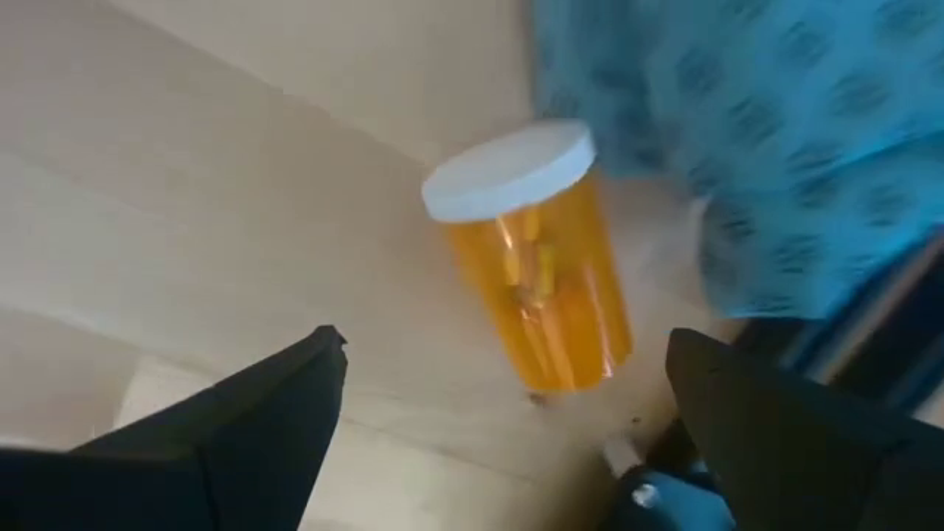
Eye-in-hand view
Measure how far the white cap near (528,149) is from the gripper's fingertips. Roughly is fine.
about 0.06 m
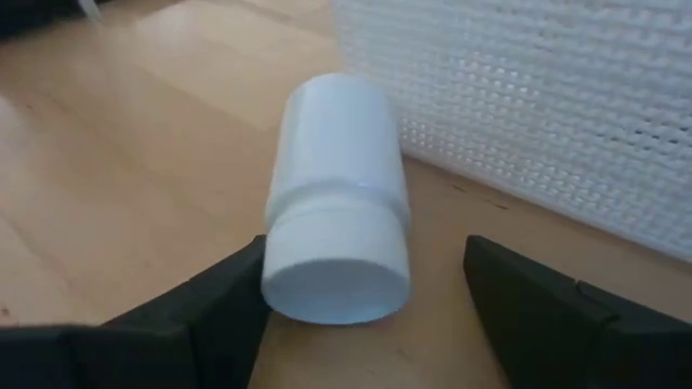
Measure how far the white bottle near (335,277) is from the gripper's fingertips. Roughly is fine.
about 0.03 m
